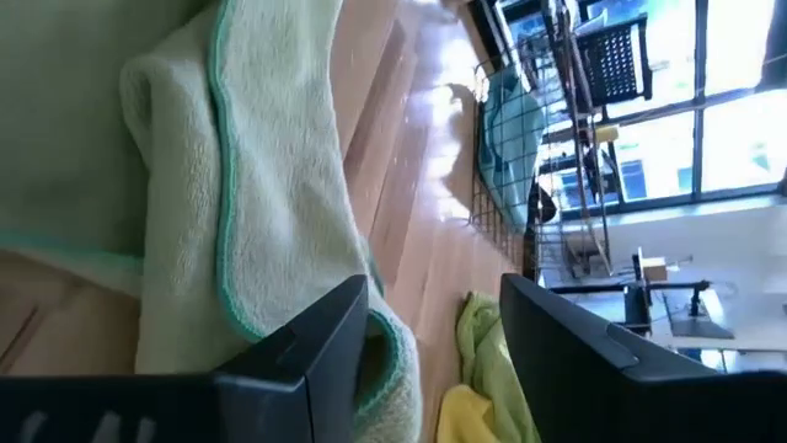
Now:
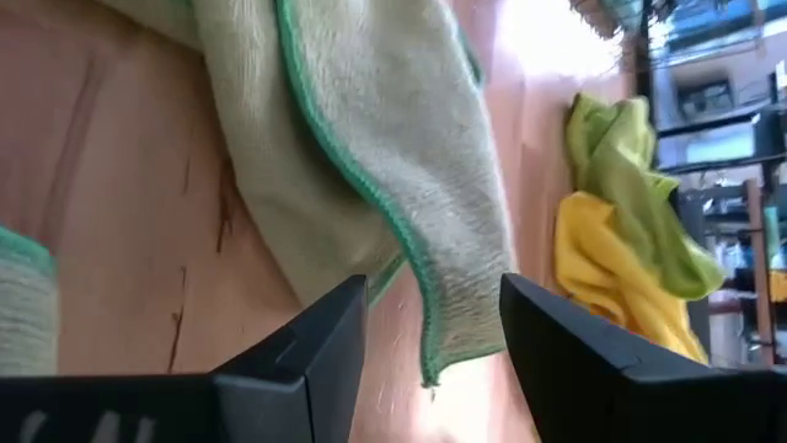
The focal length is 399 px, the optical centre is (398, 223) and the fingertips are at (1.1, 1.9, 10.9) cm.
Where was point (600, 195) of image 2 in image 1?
[482, 389]
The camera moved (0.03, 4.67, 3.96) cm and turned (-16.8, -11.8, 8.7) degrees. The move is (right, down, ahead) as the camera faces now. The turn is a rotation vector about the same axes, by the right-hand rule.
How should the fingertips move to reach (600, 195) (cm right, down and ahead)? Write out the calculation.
In image 1: (482, 389)
Lens distortion: small
With the camera's turn undone = (482, 389) rotated by (16.8, 11.8, -8.7) degrees = (580, 250)
Parallax in y = 250 − 195 = 55 px
Pixels from centre = 250 − 223 = 27 px
Depth = (focal length × move down − pixels from centre × move ahead) ÷ parallax = (399 × 4.67 − 27 × 3.96) ÷ 55 = (1863.33 − 106.92) ÷ 55 = 1756.41 ÷ 55 = 31.9 cm
Right of the camera ≈ 16.4 cm
Down from the camera ≈ -2.3 cm
From the fingertips = (right, down, depth) − fingertips = (16.4, -2.3, 31.9) − (1.1, 1.9, 10.9) = (15.3, -4.2, 21.0) cm
Between the fingers? no
